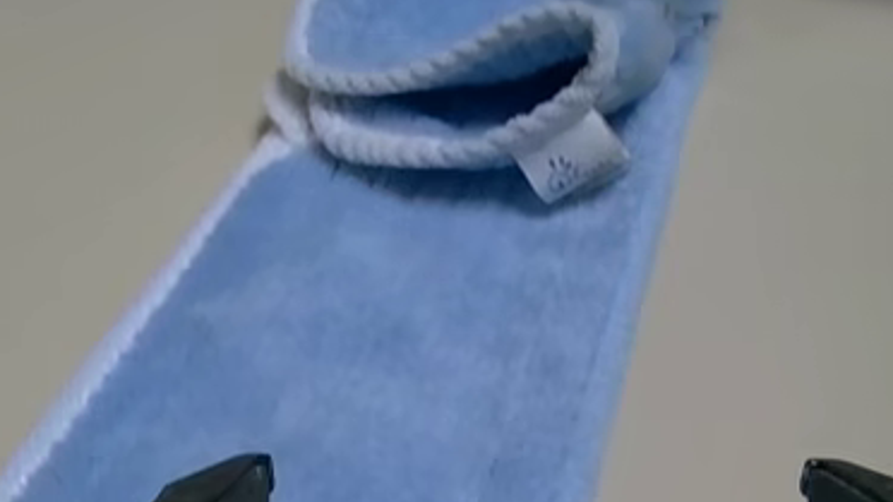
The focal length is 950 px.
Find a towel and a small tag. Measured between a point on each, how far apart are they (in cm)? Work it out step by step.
Towel: pixel (397, 306), depth ≈ 24.2 cm
Small tag: pixel (584, 157), depth ≈ 26.6 cm
Offset across the image ≈ 6.7 cm
Depth offset = 26.6 − 24.2 = 2.4 cm
Total distance = √(offset across the image² + depth offset²) = √(6.7² + 2.4²) = 7.1 cm
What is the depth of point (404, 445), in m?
0.212
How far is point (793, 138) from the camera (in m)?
0.307
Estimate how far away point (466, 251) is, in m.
0.257
